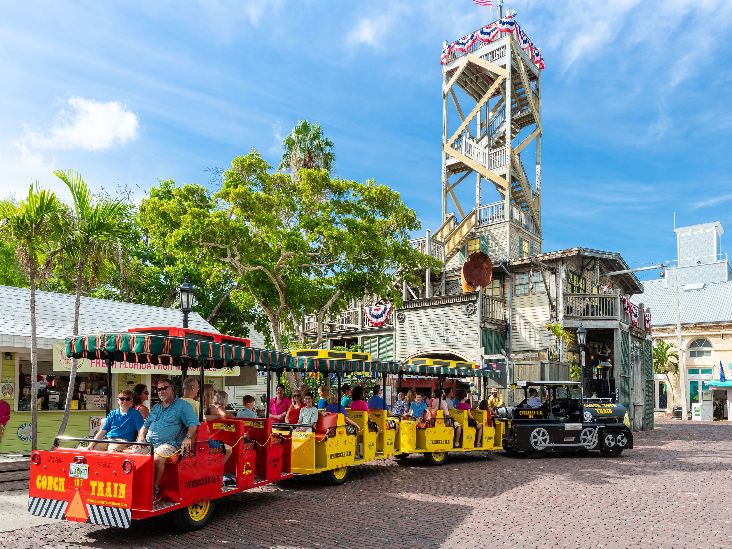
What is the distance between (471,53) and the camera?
28.7 metres

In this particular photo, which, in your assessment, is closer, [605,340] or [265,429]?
[265,429]

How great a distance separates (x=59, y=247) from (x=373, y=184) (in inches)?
381

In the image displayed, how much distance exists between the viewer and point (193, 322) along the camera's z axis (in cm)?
1875

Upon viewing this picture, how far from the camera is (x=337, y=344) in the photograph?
99.2 ft

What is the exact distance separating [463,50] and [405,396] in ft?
67.3

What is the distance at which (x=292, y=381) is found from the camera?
18589 millimetres

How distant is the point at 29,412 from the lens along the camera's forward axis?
13.6 m

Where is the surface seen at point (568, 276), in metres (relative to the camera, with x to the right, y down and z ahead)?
(8.68, 0.10, 24.78)

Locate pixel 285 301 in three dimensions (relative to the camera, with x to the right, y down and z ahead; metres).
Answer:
(-2.54, 0.86, 18.34)

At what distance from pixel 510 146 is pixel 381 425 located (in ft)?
59.7

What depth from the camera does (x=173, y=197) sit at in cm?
1986

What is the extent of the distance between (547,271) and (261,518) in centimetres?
1897

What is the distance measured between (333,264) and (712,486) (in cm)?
1168

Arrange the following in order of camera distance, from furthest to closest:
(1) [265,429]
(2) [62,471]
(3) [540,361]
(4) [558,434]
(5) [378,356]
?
(5) [378,356]
(3) [540,361]
(4) [558,434]
(1) [265,429]
(2) [62,471]

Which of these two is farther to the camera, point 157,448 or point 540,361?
point 540,361

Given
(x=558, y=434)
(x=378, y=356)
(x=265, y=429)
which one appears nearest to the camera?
(x=265, y=429)

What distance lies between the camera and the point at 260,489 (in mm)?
10016

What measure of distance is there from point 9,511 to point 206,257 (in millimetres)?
10492

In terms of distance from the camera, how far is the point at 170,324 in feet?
59.9

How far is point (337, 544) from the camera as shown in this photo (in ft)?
21.8

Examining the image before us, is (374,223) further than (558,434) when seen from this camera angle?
Yes

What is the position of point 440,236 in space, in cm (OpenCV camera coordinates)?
(355, -182, 2769)
